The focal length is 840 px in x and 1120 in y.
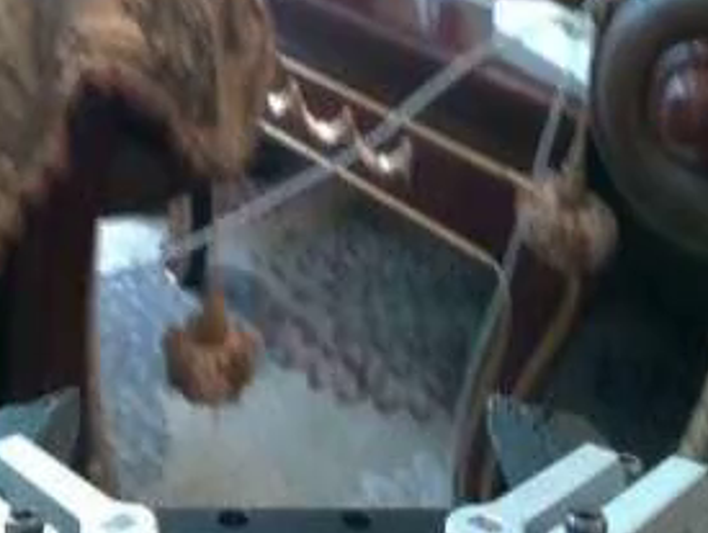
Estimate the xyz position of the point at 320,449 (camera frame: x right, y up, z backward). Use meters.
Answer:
(-0.058, -0.211, -1.350)

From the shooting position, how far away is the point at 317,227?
72.60 inches

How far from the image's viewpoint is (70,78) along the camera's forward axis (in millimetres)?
556

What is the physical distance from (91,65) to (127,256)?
1117mm

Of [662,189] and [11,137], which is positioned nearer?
[11,137]

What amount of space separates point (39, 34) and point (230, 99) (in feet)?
0.65

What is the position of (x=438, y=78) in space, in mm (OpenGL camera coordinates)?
(102, 177, -1051)

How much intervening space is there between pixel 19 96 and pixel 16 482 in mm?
475

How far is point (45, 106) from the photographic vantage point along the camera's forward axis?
55.9 cm

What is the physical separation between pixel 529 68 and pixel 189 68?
1.656 ft

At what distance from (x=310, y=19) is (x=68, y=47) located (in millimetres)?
660

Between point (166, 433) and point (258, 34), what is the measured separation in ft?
2.30

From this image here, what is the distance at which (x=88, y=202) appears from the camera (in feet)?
2.06

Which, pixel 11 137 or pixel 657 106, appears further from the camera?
pixel 657 106

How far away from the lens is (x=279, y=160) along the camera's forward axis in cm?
131.7

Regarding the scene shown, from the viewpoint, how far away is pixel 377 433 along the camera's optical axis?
1403 mm

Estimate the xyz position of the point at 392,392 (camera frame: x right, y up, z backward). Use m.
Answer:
(0.059, -0.156, -1.474)

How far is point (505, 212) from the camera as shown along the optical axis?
104.7cm

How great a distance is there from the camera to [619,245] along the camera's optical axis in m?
0.91

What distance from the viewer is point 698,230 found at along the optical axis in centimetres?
83.2
